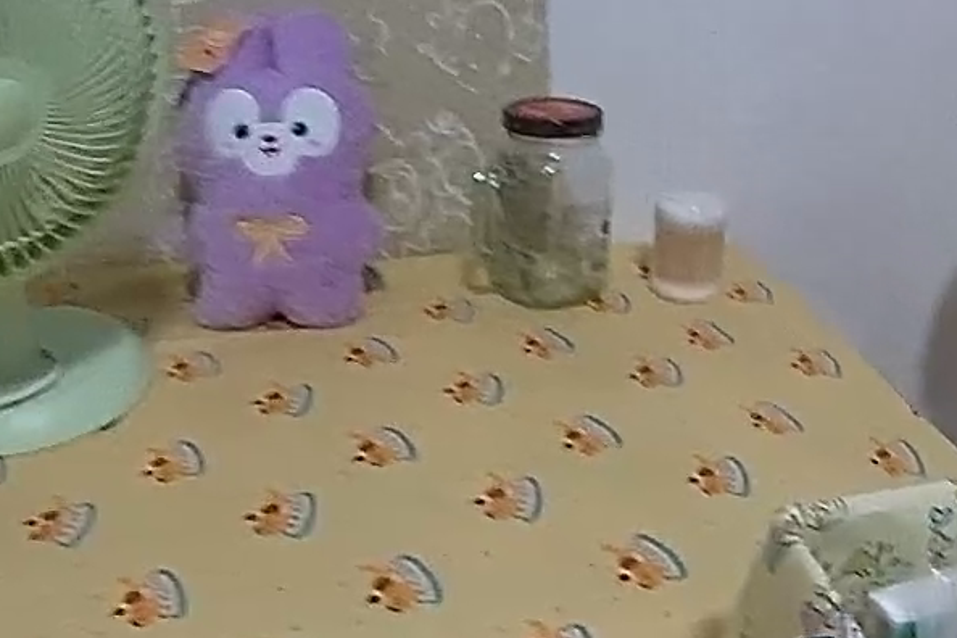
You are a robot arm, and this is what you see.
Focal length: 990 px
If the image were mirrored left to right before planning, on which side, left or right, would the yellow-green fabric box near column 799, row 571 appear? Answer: left
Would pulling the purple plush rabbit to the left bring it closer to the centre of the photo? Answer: no
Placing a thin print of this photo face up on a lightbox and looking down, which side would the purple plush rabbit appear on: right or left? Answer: left
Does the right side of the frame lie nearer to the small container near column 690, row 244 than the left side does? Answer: yes
